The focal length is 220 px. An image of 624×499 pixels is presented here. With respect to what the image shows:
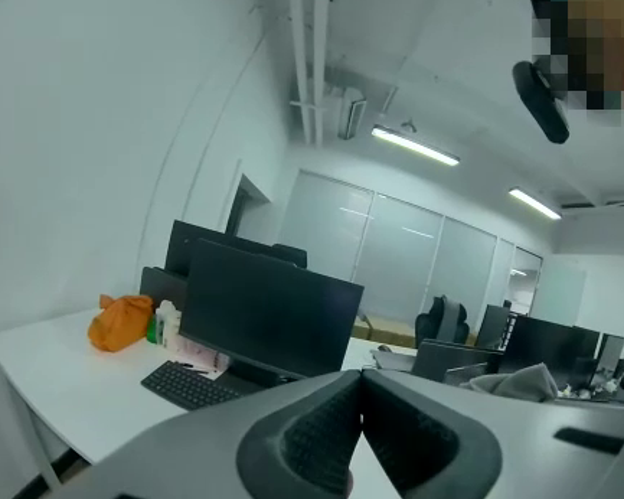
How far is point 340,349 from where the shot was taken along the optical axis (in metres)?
0.589

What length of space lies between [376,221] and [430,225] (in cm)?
88.6

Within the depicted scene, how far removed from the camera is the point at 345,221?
320.3 centimetres

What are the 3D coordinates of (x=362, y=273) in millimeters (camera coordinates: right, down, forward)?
(741, 352, 3157)

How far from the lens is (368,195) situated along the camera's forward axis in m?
3.197

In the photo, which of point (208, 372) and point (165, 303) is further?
point (165, 303)

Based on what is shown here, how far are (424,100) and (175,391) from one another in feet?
11.780

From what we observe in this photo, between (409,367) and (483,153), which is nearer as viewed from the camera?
(409,367)

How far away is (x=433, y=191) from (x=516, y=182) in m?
1.980

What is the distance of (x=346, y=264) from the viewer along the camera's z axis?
10.436 ft

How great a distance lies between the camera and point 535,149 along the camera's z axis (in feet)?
6.316

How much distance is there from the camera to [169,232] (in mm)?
1321

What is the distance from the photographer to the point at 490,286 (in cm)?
300.4

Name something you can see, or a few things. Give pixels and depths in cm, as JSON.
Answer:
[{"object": "keyboard", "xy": [195, 387], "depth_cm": 55.5}]

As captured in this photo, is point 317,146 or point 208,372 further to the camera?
point 317,146

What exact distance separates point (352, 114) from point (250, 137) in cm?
140.5

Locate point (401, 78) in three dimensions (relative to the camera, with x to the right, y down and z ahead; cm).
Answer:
(94.9, -205.4, 209.3)

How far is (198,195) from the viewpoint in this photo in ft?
4.987
